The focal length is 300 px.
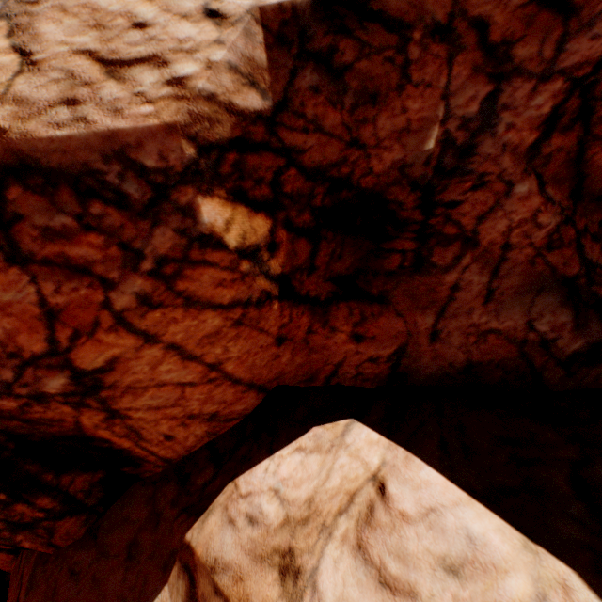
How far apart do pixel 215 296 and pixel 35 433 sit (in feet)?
10.5

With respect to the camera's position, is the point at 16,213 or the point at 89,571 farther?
the point at 89,571

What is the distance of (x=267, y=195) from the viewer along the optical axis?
378 cm

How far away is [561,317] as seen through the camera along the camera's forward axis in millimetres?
4152

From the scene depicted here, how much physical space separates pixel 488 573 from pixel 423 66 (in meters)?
5.60

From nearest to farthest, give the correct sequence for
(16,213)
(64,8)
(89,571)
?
(16,213)
(64,8)
(89,571)

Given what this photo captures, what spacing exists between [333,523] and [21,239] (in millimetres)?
4499

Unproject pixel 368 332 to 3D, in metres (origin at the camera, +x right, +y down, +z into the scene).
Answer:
(1.00, 0.47, 4.49)

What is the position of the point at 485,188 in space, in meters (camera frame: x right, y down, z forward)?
(2.51, -1.53, 4.09)

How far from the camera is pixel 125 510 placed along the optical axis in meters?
4.77

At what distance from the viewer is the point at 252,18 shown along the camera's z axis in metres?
3.66

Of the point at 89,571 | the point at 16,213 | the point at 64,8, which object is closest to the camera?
the point at 16,213

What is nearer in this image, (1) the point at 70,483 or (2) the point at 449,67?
(2) the point at 449,67

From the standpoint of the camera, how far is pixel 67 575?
14.8 ft

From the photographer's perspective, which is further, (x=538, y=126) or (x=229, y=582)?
(x=538, y=126)

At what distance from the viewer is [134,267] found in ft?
11.1

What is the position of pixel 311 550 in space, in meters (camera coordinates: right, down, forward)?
(0.11, 2.60, 3.13)

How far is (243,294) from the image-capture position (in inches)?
146

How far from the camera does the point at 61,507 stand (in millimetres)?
4578

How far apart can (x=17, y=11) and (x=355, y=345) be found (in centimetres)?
619

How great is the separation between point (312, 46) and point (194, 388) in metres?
4.75

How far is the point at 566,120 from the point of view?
3910mm

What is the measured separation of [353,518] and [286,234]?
3.33 metres
